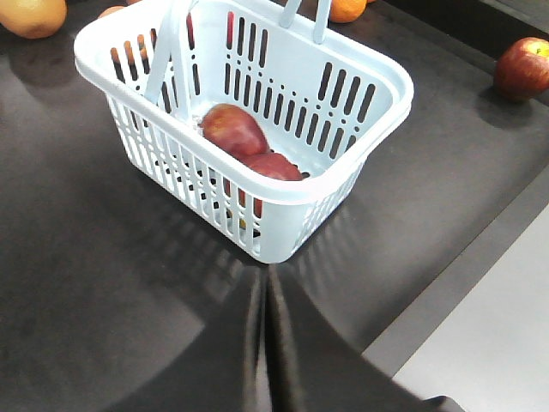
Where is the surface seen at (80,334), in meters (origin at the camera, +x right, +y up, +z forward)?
(-0.155, -0.121, 0.354)

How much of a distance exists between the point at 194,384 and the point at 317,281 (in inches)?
13.78

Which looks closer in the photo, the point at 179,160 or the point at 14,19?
the point at 179,160

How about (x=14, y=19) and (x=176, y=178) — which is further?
(x=14, y=19)

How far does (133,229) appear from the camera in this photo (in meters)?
0.425

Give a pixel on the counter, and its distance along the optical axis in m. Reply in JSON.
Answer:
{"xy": [103, 257], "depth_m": 0.402}

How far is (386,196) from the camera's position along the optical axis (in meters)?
0.475

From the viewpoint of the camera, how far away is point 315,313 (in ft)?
0.286

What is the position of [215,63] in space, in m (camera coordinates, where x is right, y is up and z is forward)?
(-0.060, 0.150, 0.504)

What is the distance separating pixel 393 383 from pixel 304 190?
0.223 meters

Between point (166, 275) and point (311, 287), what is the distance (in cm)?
13.6

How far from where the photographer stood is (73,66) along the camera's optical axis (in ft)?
1.923

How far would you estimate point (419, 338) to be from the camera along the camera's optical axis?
13.64 inches

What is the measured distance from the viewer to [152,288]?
0.385 m

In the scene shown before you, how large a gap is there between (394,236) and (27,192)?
386 millimetres

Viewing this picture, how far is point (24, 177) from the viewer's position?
45.9 centimetres

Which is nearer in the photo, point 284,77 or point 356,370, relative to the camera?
point 356,370

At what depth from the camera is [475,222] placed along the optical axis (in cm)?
46.0
